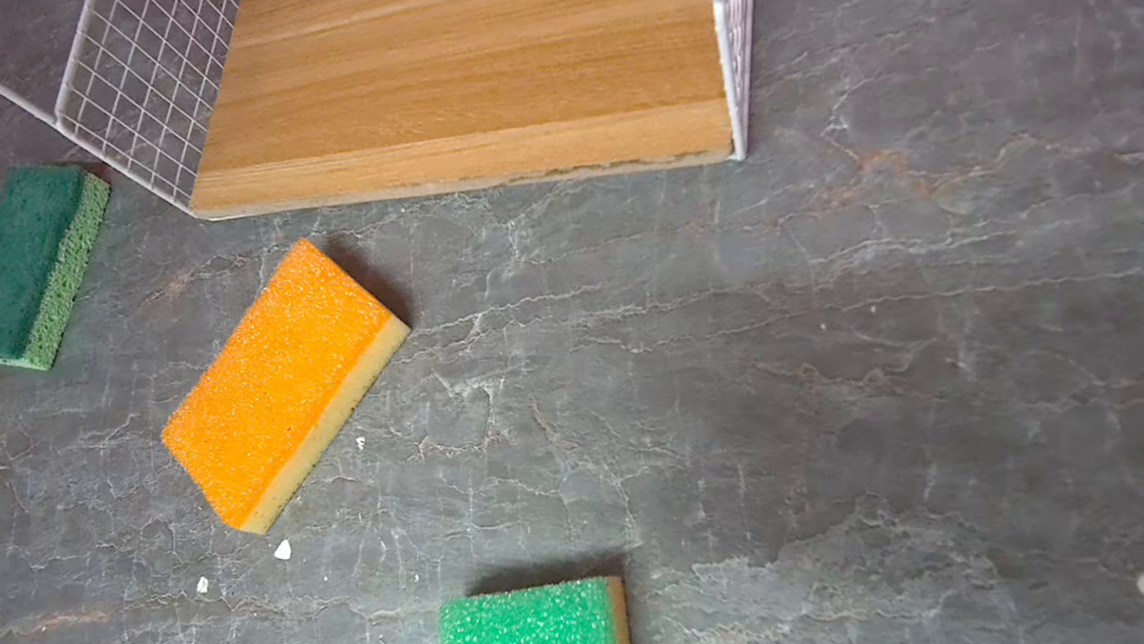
In image coordinates, is the bottom board at (473, 37) located right or left of the orange sponge?
right

To place the orange sponge at the bottom board at (473, 37), would a person move it down or up in the picture?
up

